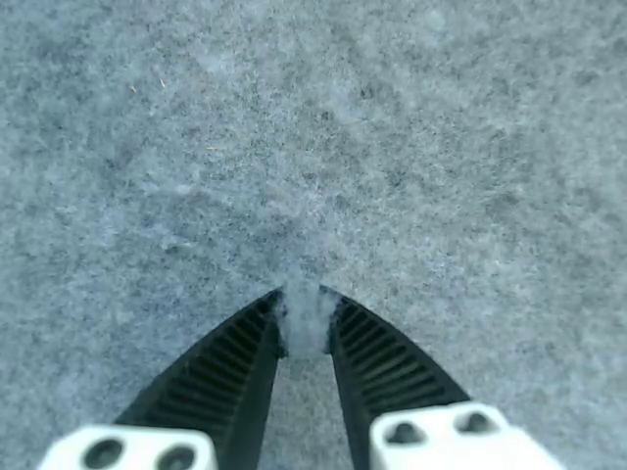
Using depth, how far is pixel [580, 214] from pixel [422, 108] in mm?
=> 55 millimeters
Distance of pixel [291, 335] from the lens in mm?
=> 125 millimeters
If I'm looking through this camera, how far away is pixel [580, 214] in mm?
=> 128 millimeters
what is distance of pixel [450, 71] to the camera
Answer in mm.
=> 131 millimeters
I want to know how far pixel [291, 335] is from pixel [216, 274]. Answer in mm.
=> 30 millimeters
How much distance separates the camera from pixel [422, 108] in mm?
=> 132 millimeters
